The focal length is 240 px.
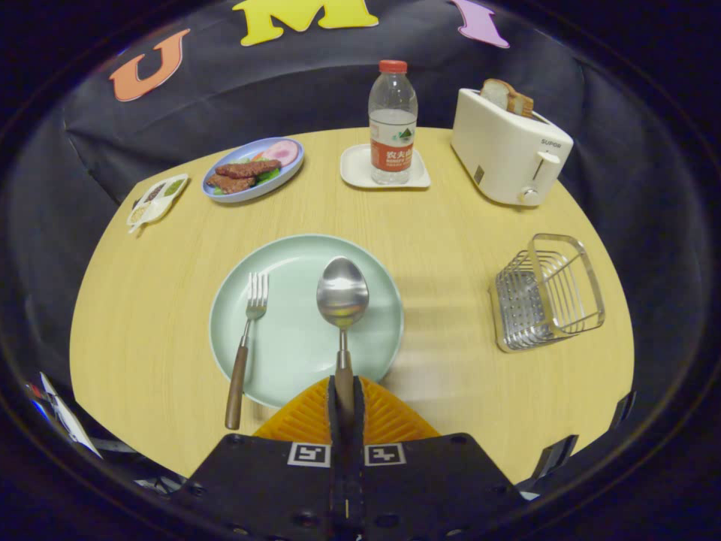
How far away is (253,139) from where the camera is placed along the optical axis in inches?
21.15

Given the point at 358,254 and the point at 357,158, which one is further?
the point at 357,158

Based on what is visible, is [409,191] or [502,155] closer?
[502,155]

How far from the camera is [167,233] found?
0.35 metres

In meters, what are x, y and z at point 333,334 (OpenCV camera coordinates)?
(-0.028, 0.075, 0.238)

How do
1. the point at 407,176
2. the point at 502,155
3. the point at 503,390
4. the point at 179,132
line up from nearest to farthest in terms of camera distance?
1. the point at 503,390
2. the point at 502,155
3. the point at 407,176
4. the point at 179,132

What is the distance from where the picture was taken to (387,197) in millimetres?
346

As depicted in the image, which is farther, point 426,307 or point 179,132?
point 179,132

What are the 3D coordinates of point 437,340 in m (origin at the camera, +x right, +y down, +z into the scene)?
(0.080, 0.081, 0.231)

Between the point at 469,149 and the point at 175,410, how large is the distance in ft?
2.04

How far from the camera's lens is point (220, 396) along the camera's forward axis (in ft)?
0.67

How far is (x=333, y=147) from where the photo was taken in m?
0.44

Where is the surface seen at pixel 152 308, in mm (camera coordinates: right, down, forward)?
(-320, 65, 264)

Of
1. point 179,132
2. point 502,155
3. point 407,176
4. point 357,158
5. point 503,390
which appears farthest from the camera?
point 179,132

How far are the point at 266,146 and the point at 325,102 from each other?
0.733ft

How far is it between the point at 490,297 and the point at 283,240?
254 millimetres

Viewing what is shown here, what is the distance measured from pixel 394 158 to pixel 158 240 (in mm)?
449

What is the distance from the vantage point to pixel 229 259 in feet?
1.00

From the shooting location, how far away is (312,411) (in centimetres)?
9.4

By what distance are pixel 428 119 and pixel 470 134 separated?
0.32 metres

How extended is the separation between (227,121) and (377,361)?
2.392 feet

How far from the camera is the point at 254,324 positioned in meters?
0.25

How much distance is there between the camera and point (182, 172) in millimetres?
457
